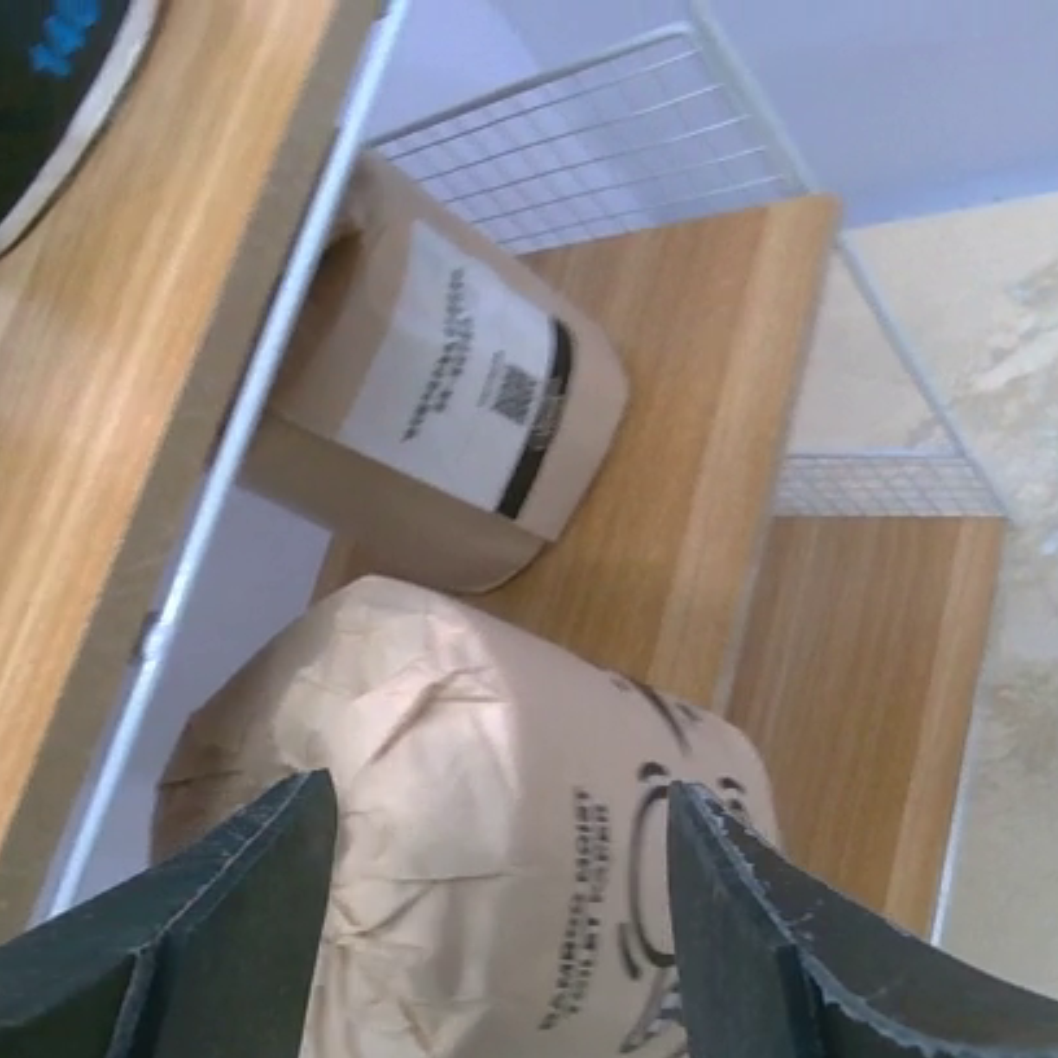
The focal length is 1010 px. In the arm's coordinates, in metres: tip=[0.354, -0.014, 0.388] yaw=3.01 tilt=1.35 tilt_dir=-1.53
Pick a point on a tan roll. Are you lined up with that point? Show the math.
Tan roll: pixel (447, 377)
Spot straight below the gripper: (1048, 1007)
Error right in the image ≈ -0.055 m
Error up in the image ≈ 0.134 m
Image right, in the arm's axes = (cos(yaw), sin(yaw)) = (cos(3.01), sin(3.01)) = (-0.991, 0.131)
Image up, in the arm's axes = (-sin(yaw), cos(yaw)) = (-0.131, -0.991)
Move = error right * image right + error up * image up = -0.055 * (-0.991, 0.131) + 0.134 * (-0.131, -0.991) = (0.037, -0.140) m
New position = tip + move = (0.354, -0.014) + (0.037, -0.140) = (0.391, -0.154) m
Length of the move = sqrt(0.037^2 + (-0.140)^2) = 0.145 m
Lined up (within 0.02 m)? 0.145 >= 0.02, so no
